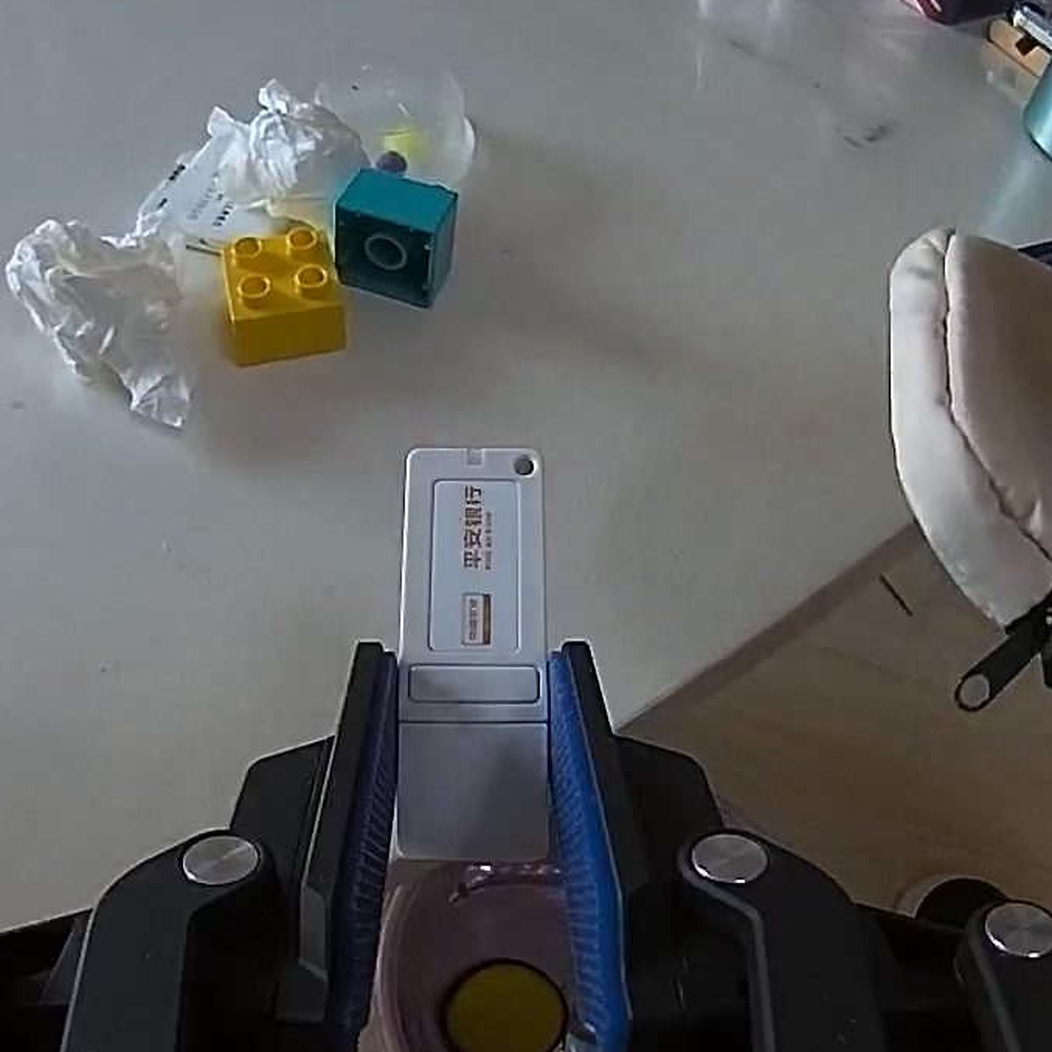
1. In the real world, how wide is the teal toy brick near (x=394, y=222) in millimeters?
34
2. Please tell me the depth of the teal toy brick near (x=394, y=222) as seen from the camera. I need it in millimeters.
259
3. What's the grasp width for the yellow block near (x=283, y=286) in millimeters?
31
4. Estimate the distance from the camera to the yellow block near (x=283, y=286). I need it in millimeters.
258
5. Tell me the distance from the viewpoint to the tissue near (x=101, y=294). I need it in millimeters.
235
